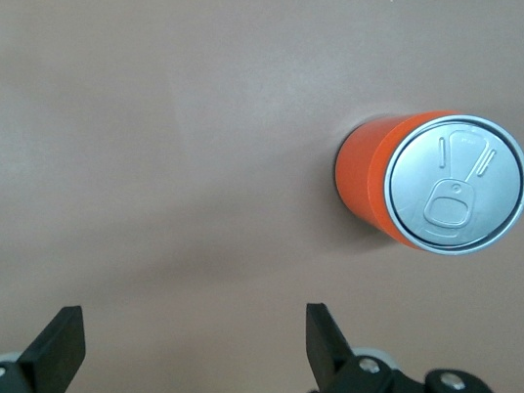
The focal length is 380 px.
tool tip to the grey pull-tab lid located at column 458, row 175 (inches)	16
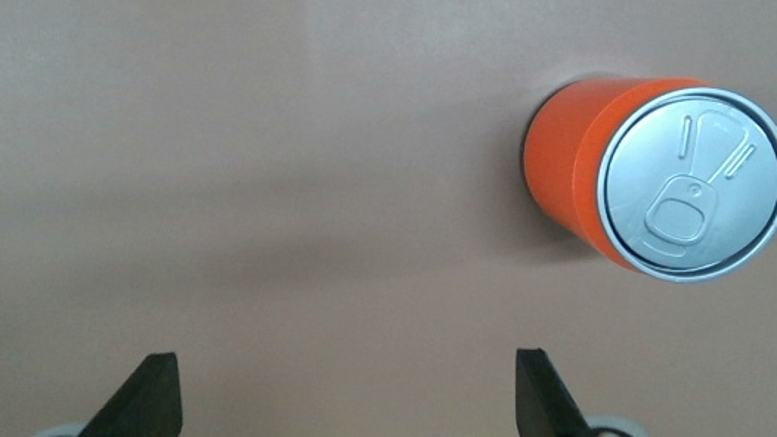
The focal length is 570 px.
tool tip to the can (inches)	15
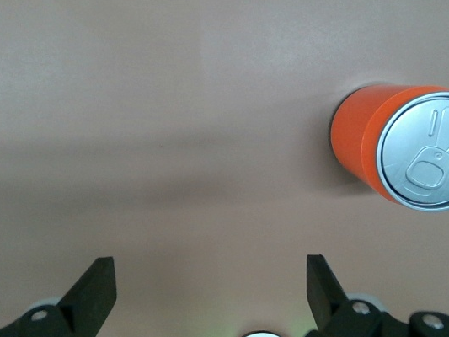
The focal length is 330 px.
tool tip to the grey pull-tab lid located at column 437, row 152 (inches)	15
